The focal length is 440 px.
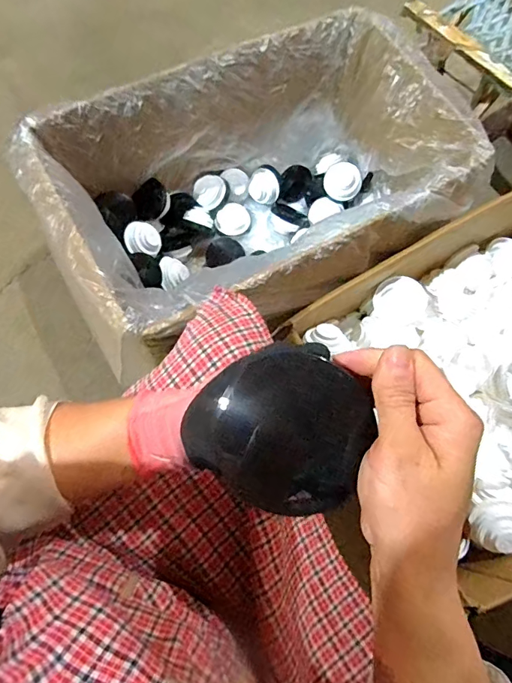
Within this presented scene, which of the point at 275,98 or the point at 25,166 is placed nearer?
the point at 25,166

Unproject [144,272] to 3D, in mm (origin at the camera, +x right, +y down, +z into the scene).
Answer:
(-244, -152, 954)

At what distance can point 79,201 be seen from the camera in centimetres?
68.4

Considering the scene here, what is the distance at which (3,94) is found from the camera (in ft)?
3.779

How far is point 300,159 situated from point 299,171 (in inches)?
1.15

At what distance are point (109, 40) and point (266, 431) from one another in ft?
4.462

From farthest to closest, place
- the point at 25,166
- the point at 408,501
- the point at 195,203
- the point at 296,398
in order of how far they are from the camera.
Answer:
1. the point at 195,203
2. the point at 25,166
3. the point at 296,398
4. the point at 408,501

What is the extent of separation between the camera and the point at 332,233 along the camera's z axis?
2.197ft

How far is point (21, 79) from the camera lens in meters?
1.172

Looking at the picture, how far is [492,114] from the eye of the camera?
120.4 cm

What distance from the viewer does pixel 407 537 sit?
20.5 cm

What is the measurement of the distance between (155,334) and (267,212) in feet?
1.808

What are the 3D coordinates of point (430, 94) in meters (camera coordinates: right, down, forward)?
(0.314, -0.445, 0.786)

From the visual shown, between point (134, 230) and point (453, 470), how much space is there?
80.0cm

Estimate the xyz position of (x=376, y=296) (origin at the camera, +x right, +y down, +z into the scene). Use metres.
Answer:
(0.203, -0.075, 0.734)

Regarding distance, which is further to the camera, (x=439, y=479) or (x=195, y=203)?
(x=195, y=203)

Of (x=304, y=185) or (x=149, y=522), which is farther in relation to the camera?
(x=304, y=185)

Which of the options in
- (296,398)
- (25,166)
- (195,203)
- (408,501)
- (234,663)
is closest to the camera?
(408,501)

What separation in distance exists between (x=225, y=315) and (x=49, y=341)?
611mm

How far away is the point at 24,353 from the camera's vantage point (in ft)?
3.042

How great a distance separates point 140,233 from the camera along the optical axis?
34.78 inches

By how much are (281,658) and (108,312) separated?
455 millimetres

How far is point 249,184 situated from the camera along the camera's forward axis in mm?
1015
